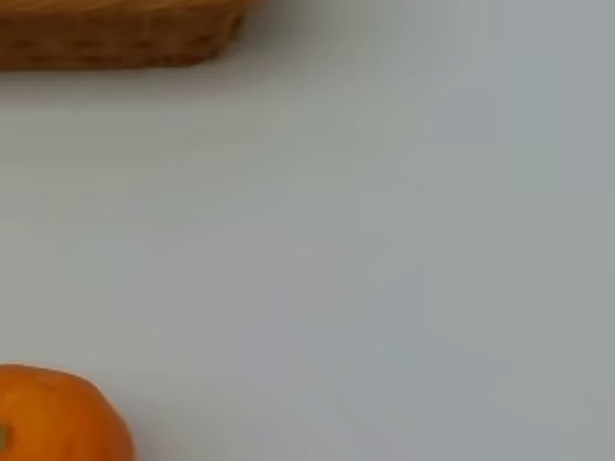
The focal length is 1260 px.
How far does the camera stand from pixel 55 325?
45.9cm

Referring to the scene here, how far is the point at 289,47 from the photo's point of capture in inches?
21.83

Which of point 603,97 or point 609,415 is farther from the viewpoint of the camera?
point 603,97

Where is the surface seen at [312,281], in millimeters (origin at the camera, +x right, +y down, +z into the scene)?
(2, 19, 469)

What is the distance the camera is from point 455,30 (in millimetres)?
560

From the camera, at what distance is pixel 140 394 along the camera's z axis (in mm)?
439

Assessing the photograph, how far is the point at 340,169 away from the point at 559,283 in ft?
0.322

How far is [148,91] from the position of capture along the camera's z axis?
538 millimetres

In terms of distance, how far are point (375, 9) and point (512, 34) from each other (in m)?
0.063

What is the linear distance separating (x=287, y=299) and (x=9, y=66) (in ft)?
0.560

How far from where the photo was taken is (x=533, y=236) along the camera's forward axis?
1.578ft

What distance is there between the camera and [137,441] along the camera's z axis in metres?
0.427

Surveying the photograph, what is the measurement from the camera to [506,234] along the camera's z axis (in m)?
0.482

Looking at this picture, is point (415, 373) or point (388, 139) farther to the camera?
point (388, 139)

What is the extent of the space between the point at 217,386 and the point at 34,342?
69 millimetres

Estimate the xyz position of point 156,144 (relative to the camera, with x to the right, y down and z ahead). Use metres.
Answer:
(-0.062, -0.035, 0.518)

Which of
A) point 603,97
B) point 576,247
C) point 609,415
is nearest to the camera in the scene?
point 609,415

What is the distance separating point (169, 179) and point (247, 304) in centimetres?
7.1

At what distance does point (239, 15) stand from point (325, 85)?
0.167ft

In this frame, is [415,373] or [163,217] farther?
[163,217]

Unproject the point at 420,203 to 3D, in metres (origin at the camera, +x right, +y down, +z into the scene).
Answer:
(0.044, -0.011, 0.493)

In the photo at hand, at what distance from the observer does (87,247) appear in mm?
482

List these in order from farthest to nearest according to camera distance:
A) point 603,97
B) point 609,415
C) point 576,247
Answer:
point 603,97
point 576,247
point 609,415
